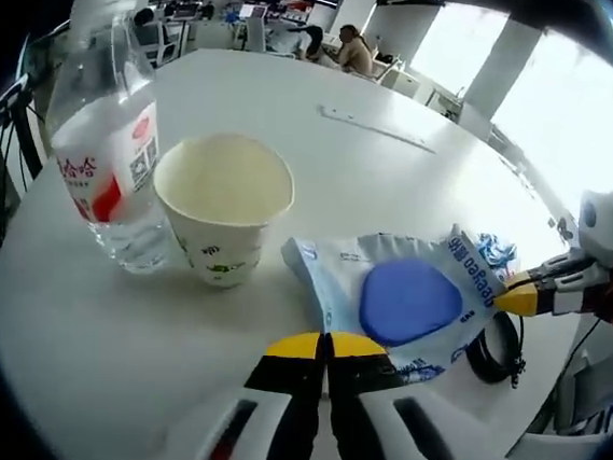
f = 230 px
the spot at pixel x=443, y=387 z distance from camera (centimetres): 12.8
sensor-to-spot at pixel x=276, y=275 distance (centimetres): 16.2
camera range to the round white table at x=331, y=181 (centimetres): 25.1
